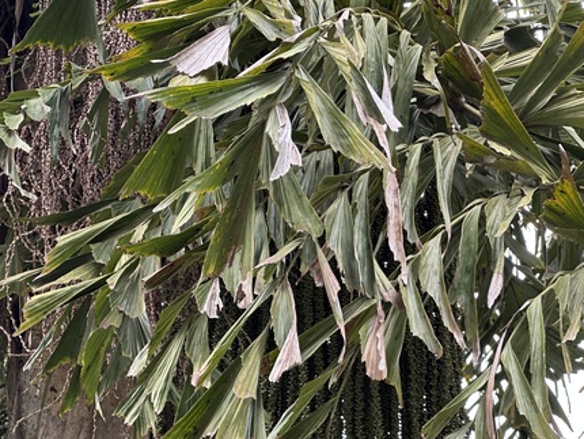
Query: What's the distance from my viewpoint to pixel (247,200)?
Result: 2.67 m
Query: quick check: the brown dried leaf at pixel (375,348) or pixel (450,366) closer to cam?
Result: The brown dried leaf at pixel (375,348)
Query: Can you tell how far the green leaflet at pixel (217,94) is from the camera?
Result: 2.60 m
Query: I'd like the distance from the camera to pixel (289,59).
Result: 2.73 m
Query: Tell me how far into the scene pixel (155,30) sits, measured from the camera.
Result: 2.88 m
